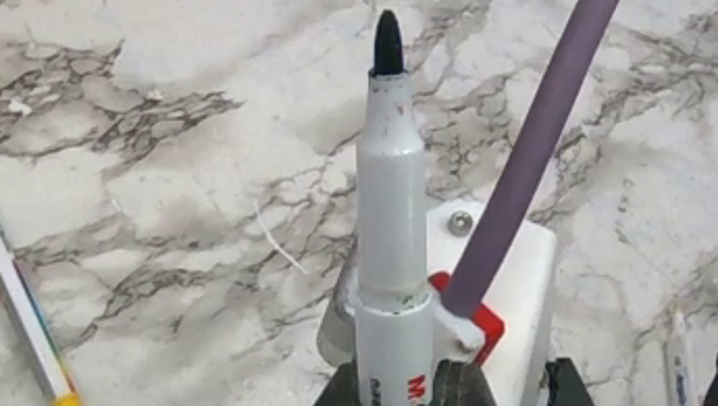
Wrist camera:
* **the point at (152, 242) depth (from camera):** 37.2 cm
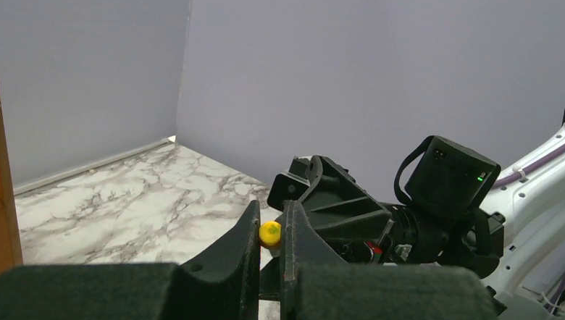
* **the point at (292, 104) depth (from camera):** 79.9 cm
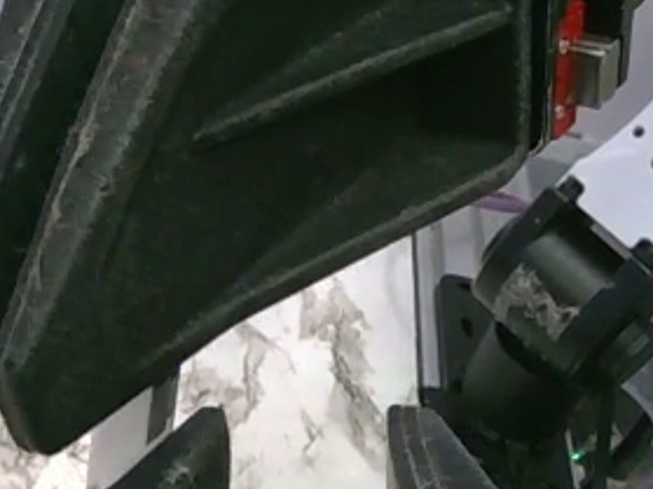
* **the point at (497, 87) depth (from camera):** 13.8 cm
